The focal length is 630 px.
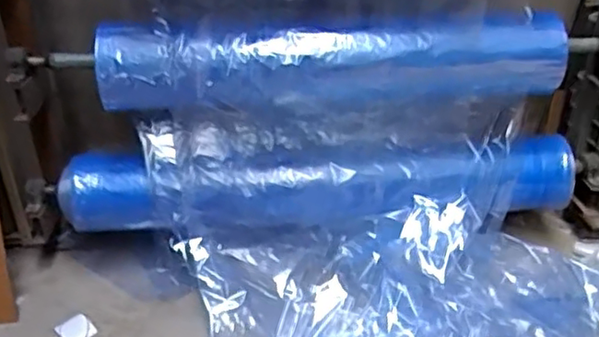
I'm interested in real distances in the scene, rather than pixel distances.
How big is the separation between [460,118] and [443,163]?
148 millimetres

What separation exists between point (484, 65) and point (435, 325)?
68.6cm

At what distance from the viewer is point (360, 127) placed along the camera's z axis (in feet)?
5.820

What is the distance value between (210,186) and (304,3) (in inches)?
22.66

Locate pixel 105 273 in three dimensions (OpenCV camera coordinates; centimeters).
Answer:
(-58.3, 31.4, 188.0)

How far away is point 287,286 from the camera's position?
1806 mm

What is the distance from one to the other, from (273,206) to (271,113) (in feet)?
0.900

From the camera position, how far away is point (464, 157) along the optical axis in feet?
5.829

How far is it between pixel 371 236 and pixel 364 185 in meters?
0.146

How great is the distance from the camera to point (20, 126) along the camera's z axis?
1.681 m

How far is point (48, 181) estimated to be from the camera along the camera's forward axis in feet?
5.995

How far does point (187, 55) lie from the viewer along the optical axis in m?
1.582

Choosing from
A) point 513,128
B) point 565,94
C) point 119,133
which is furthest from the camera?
point 119,133

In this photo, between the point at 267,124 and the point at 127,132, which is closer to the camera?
the point at 267,124

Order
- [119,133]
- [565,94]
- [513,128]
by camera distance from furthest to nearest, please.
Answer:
1. [119,133]
2. [565,94]
3. [513,128]

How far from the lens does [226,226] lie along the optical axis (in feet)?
5.706

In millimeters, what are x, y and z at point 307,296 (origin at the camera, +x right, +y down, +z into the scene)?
(22, 367, 1787)

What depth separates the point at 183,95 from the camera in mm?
1583

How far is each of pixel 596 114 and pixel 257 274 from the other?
47.70 inches

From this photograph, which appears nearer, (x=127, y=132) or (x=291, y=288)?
(x=291, y=288)

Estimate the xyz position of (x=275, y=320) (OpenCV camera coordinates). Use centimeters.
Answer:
(-6.7, 41.7, 171.1)

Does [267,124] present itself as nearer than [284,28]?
No

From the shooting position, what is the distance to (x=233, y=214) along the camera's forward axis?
1.720 metres
